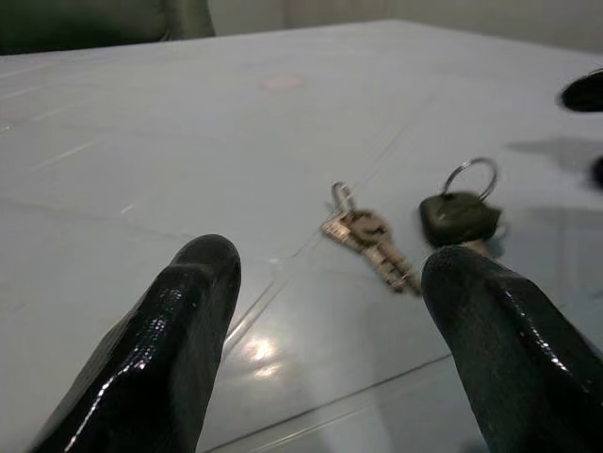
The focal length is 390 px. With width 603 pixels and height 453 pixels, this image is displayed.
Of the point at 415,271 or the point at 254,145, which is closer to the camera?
the point at 415,271

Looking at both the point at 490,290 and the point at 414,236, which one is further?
the point at 414,236

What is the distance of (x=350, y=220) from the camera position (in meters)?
0.204

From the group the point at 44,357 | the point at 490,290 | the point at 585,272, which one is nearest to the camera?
the point at 490,290

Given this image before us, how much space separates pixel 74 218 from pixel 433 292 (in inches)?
8.39

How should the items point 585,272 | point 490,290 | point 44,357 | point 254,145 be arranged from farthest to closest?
1. point 254,145
2. point 585,272
3. point 44,357
4. point 490,290

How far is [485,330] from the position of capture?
2.86 inches

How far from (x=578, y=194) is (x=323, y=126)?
19.1cm

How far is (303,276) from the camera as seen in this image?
0.179 m

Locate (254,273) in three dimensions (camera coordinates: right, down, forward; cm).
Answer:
(-2.4, 2.1, 18.2)

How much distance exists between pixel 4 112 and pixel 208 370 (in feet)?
1.534

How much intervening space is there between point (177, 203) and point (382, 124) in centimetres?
19.0

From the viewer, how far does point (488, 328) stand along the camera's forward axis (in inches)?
2.83

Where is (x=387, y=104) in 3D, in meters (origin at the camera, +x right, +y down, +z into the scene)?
(0.081, -0.121, 0.374)

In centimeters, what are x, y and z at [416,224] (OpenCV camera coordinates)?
(6.1, -0.2, 20.9)

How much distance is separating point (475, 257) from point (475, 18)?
97.9cm

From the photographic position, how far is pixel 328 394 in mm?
133

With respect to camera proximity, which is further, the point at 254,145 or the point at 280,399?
the point at 254,145

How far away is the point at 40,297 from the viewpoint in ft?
0.570

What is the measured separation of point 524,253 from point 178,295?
0.585ft

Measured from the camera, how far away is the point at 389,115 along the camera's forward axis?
0.349 m

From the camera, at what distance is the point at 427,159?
10.73 inches

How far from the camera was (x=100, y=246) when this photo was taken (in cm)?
20.2
